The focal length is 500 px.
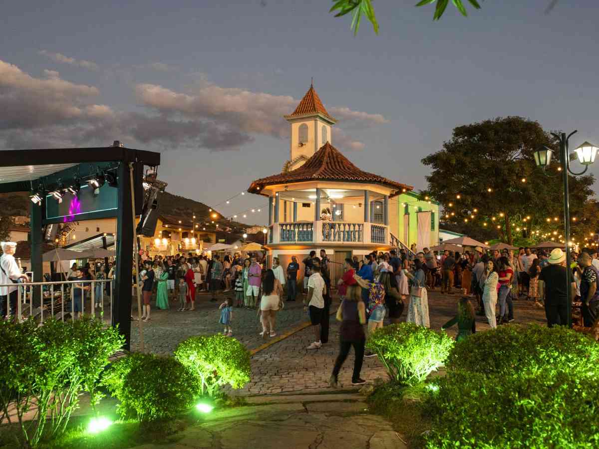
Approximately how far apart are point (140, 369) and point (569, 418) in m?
4.20

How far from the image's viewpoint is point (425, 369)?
22.3 ft

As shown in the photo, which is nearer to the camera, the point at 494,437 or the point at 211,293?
the point at 494,437

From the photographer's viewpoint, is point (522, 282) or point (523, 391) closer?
point (523, 391)

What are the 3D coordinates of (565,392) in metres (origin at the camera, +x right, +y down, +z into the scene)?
(1.62, 1.02, 3.02)

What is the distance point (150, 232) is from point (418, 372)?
16.2 ft

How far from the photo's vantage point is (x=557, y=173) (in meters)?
29.1

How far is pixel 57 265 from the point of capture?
21719 mm

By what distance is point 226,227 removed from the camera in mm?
65500

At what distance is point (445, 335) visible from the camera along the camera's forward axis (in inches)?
274

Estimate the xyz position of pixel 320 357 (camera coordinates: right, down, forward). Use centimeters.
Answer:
(40, 251, 934)

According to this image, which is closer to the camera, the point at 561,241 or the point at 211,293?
the point at 211,293

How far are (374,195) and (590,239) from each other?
29.5 meters

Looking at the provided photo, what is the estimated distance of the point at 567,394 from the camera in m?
3.00

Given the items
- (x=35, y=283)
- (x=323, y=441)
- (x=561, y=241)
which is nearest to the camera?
(x=323, y=441)

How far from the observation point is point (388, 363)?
6.93m

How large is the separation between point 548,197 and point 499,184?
2.88m

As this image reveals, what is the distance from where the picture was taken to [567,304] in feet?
31.9

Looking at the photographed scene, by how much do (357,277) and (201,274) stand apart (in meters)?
15.3

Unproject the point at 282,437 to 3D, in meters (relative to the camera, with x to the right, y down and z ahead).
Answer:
(-0.17, 2.17, 5.04)

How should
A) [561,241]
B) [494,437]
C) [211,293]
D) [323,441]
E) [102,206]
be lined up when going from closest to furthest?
[494,437], [323,441], [102,206], [211,293], [561,241]

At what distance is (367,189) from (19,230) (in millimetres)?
29822

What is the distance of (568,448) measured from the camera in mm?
2557
